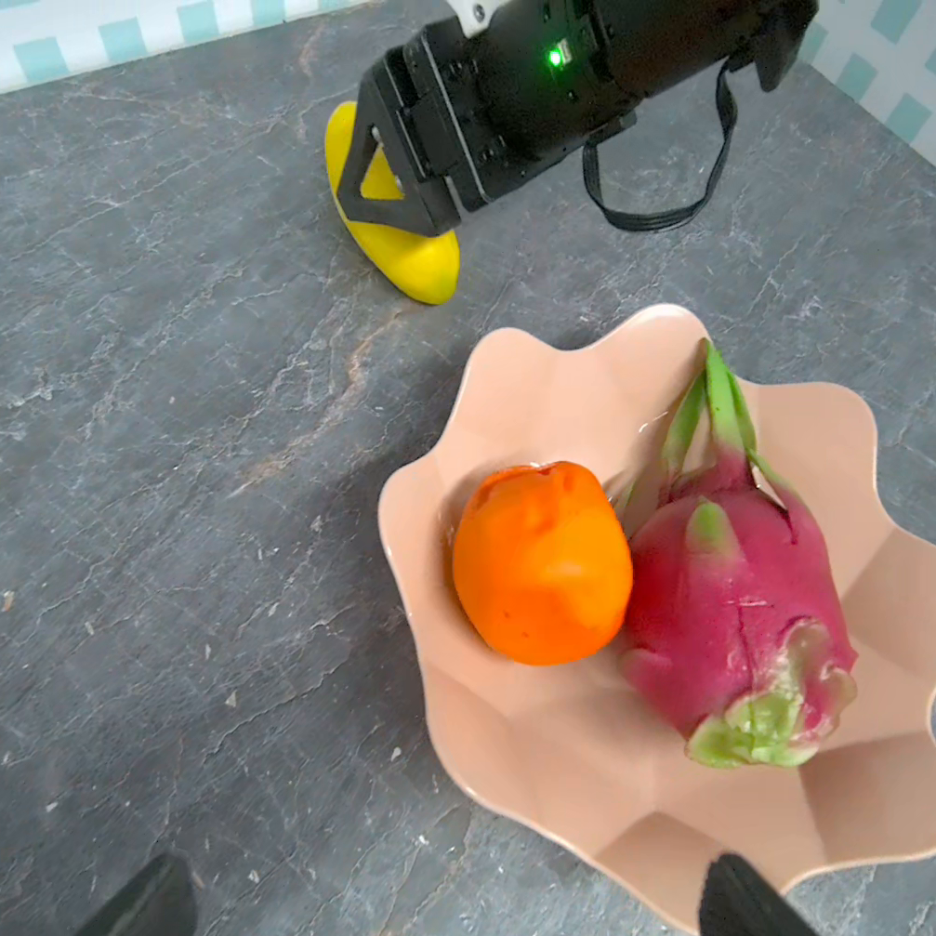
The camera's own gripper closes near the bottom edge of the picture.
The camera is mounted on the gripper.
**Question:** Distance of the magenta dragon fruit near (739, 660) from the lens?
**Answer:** 21.9 centimeters

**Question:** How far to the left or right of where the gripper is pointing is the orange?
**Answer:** 4.0 centimeters to the right

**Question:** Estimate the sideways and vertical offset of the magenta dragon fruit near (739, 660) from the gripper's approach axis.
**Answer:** 10.8 centimeters to the right and 4.5 centimeters down

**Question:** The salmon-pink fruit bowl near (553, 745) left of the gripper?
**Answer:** Nope

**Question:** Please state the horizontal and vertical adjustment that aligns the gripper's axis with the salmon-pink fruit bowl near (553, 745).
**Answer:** 5.0 centimeters to the right and 10.0 centimeters down

